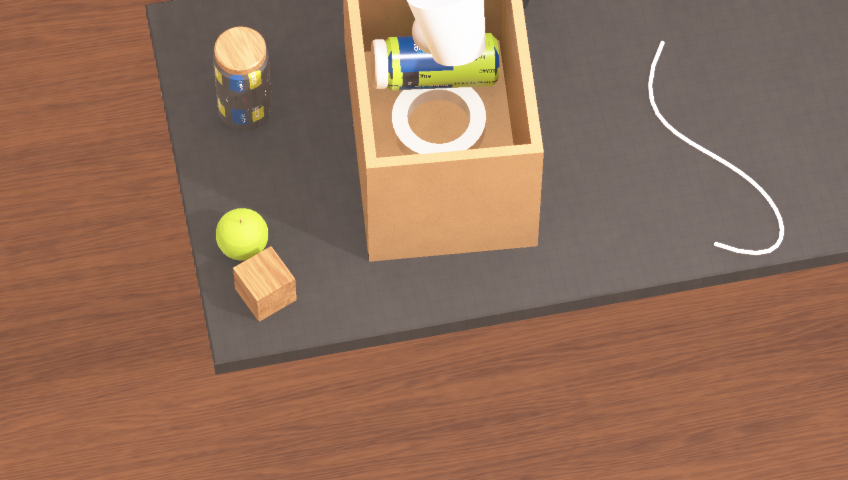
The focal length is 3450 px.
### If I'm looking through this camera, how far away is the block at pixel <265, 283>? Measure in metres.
4.0

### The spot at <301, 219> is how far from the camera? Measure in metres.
4.1

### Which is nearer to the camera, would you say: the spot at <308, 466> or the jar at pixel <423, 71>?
jar at pixel <423, 71>

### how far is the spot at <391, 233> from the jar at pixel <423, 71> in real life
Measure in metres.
0.2

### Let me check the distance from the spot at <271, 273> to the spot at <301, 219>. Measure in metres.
0.1

